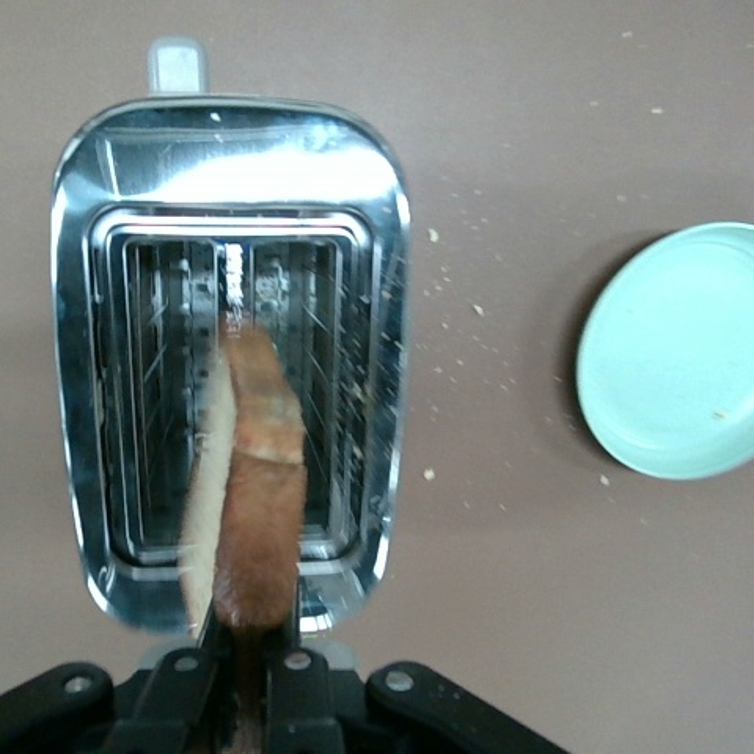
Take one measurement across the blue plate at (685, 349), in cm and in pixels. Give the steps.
Actual size ≈ 19.5 cm
Edge pixels: (684, 231), (684, 478)
Apparent size = 478 − 231 = 247 px
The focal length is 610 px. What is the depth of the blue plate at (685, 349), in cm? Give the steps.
Depth = focal length × actual size ÷ apparent size = 610 × 19.5 ÷ 247 = 48.2 cm
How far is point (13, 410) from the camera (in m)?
0.436
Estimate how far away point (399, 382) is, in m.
0.272
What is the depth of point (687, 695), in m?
0.571
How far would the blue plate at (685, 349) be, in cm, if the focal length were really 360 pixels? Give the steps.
Depth = focal length × actual size ÷ apparent size = 360 × 19.5 ÷ 247 = 28.4 cm
